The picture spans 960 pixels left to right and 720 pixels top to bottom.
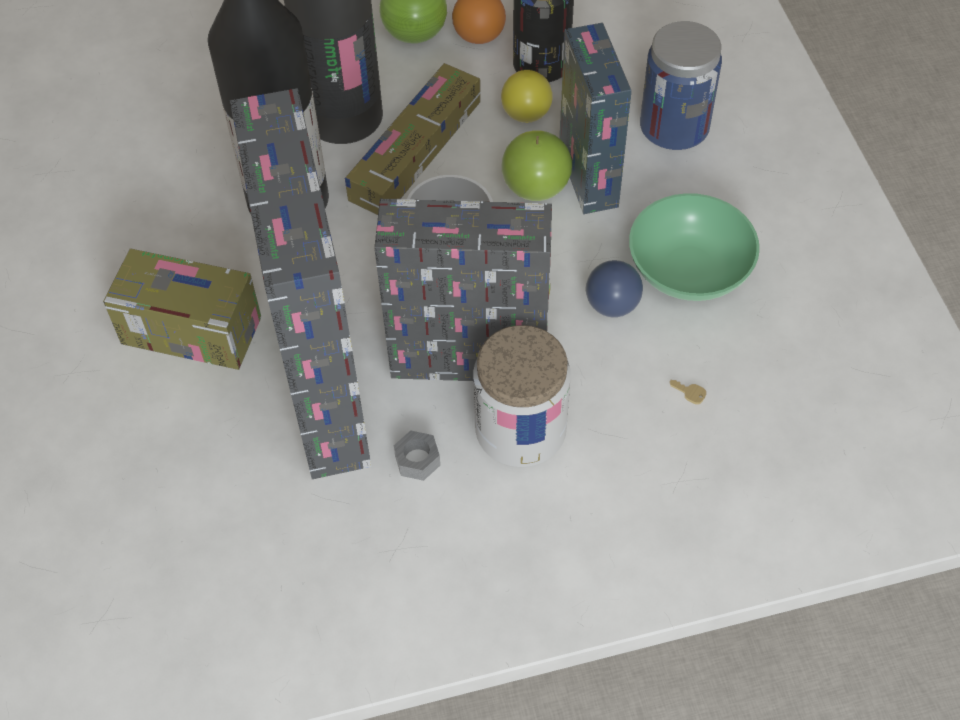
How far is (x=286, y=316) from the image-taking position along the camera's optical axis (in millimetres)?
1063

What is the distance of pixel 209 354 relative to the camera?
1337 mm

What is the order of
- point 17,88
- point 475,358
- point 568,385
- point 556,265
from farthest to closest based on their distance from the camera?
point 17,88
point 556,265
point 475,358
point 568,385

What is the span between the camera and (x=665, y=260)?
1.410 metres

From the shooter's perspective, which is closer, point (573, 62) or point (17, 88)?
point (573, 62)

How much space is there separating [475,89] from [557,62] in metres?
0.098

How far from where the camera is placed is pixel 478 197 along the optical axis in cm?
135.3

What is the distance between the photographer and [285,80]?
127.5 centimetres

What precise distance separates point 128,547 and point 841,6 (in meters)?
2.215

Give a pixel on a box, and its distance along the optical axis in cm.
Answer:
[183,308], 129.8 cm

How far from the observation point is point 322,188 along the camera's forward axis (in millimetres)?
1434

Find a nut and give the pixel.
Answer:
(412, 444)

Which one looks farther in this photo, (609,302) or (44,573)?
(609,302)

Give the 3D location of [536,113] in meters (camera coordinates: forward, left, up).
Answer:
(1.491, -0.061, 0.268)

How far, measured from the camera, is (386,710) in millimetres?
1179

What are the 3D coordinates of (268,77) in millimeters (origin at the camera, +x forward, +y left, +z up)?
(1261, 194, 260)

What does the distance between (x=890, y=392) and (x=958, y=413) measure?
65mm

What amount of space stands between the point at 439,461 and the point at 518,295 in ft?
0.589

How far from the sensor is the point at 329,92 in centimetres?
144.3
